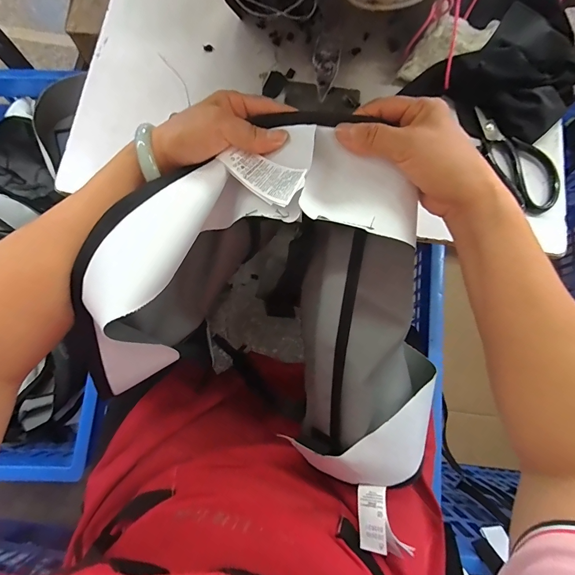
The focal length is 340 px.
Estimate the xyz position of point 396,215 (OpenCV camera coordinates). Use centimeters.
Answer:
(9.0, -5.9, 28.2)

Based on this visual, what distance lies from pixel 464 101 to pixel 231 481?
1.744ft

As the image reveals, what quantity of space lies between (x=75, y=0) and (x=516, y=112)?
3.675 feet

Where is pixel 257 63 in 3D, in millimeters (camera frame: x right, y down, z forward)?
(-39, -293, 448)

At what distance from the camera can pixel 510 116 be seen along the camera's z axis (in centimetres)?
40.6

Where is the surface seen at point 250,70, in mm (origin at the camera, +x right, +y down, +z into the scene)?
(-48, -282, 446)

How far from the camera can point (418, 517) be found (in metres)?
0.440

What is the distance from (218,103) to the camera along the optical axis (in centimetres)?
29.0

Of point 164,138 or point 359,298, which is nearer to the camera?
point 164,138

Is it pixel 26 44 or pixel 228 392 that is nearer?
pixel 228 392

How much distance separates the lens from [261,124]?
304mm

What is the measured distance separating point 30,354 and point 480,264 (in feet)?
1.194

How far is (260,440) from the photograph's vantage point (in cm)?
44.6

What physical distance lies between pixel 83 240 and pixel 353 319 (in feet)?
0.767

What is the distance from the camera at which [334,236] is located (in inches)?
11.86

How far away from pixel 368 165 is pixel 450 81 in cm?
24.4

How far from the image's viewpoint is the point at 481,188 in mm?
249

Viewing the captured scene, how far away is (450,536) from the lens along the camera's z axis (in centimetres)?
54.7

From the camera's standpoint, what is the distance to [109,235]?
262 millimetres

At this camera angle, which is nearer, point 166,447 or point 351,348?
point 351,348

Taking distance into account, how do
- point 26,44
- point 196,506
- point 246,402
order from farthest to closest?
point 26,44
point 246,402
point 196,506

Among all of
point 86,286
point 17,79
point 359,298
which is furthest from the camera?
point 17,79

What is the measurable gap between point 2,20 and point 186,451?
1818 mm
